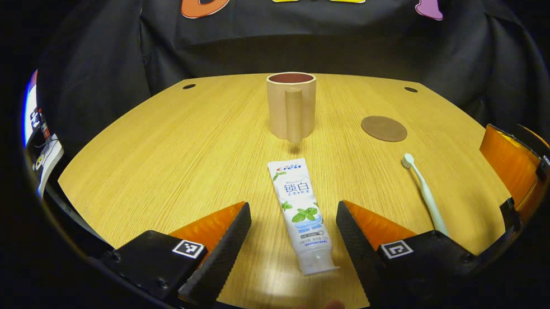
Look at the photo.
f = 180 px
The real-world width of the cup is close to 2.7 inches.
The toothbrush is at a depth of 8.6 inches.
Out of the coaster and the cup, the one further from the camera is the coaster.
